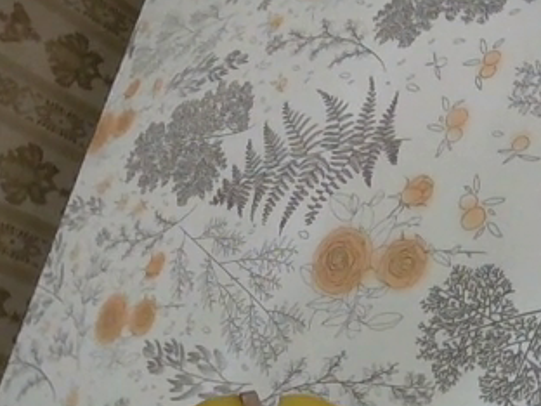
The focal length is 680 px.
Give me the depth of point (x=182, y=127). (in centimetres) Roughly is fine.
55 centimetres
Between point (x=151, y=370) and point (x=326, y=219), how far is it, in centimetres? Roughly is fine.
16 centimetres
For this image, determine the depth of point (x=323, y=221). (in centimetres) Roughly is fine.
40 centimetres
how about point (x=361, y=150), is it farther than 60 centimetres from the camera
No
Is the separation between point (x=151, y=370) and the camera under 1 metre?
Yes
